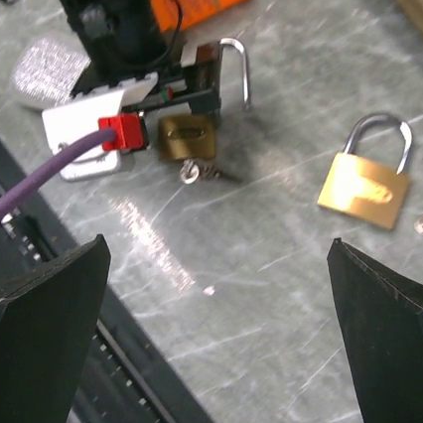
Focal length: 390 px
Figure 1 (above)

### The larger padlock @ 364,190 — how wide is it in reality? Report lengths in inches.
About 2.6 inches.

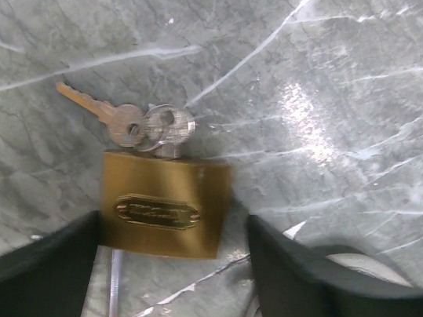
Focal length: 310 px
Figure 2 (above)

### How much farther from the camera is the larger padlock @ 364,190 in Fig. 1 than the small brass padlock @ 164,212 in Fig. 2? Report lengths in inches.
7.9 inches.

